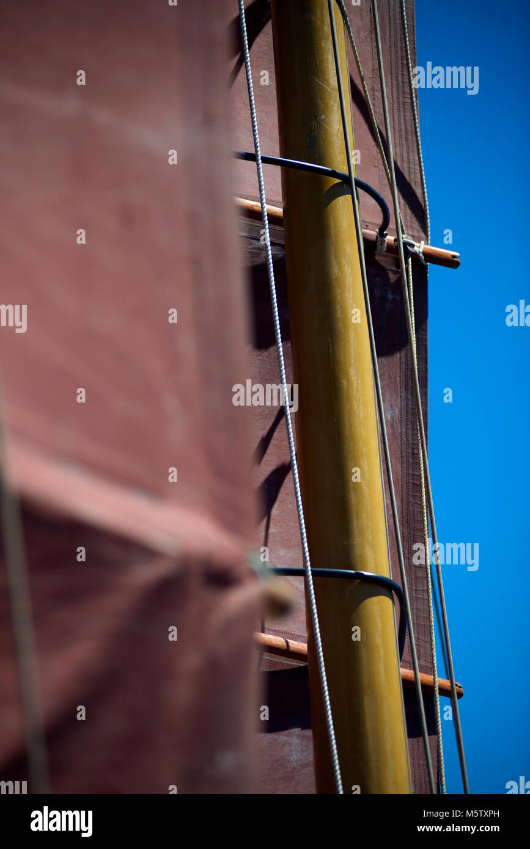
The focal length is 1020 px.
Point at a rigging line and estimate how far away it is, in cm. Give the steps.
Pixel: (428, 557)
Edge pixels: (407, 261), (441, 791)
Apparent span = sqrt((441 - 407)^2 + (791 - 261)^2) = 531 px
Real span ≈ 138.4 cm
Depth = focal length * real span / apparent span = 1020 * 138.4 / 531 = 265.9 cm
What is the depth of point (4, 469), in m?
1.470
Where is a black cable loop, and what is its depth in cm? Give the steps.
Pixel: (325, 174)
Edge pixels: (235, 150), (388, 208)
Apparent span = sqrt((388 - 235)^2 + (208 - 150)^2) = 164 px
Real span ≈ 41.0 cm
Depth = focal length * real span / apparent span = 1020 * 41.0 / 164 = 255.0 cm
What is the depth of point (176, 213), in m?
1.674
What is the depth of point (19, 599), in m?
1.473
